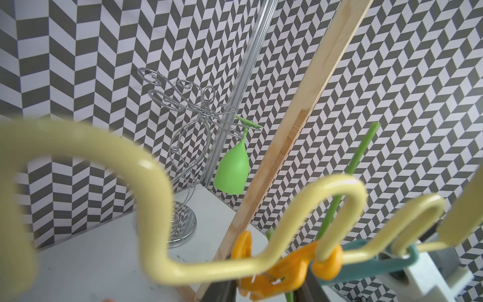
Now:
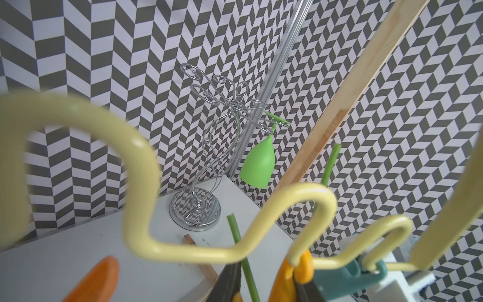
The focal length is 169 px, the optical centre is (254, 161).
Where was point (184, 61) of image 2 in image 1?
[142, 65]
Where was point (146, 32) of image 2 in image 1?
[91, 33]
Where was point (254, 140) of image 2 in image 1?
[228, 145]
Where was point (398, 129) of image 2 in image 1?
[362, 127]
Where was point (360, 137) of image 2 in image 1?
[330, 136]
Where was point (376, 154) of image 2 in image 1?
[345, 151]
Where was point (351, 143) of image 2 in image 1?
[321, 143]
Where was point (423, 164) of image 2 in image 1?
[385, 158]
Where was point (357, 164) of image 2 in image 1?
[329, 163]
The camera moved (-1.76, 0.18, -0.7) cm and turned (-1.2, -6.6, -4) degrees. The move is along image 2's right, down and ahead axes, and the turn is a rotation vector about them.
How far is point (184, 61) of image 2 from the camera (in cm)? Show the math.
Same point in image 1: (142, 65)
Lens distortion: small, but non-square pixels can throw off triangulation
Depth by eye: about 33.2 cm
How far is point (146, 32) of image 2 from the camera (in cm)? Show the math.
Same point in image 1: (91, 33)
Lens distortion: small, but non-square pixels can throw off triangulation
Depth by eye: about 26.1 cm
